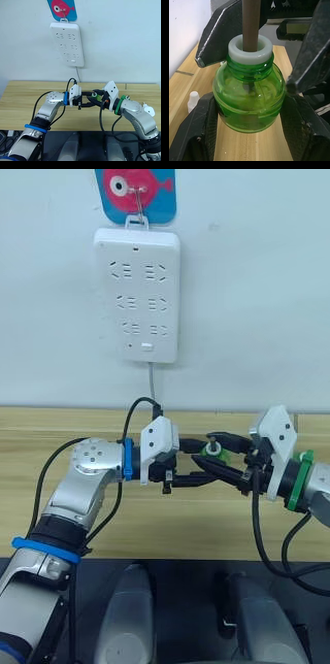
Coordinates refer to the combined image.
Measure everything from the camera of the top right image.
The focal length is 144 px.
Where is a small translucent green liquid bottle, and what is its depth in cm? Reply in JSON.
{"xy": [247, 102], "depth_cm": 6.9}
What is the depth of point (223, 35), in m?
0.07
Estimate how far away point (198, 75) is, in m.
0.33
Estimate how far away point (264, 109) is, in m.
0.07
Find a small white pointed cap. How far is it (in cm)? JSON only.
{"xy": [194, 100], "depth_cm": 22.7}
